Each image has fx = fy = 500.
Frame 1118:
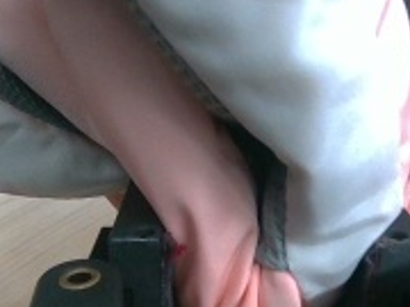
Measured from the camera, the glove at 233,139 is 80 mm away.
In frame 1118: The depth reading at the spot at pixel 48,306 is 64 mm.
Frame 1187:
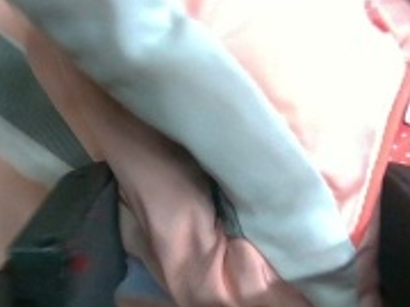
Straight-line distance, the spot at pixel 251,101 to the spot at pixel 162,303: 107 mm.
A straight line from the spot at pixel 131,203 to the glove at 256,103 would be 33 mm long.
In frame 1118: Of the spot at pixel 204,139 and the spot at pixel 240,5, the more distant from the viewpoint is the spot at pixel 204,139.
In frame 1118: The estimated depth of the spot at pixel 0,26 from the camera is 79 mm.
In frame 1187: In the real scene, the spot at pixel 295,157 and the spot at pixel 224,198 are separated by 16 mm, point to point.
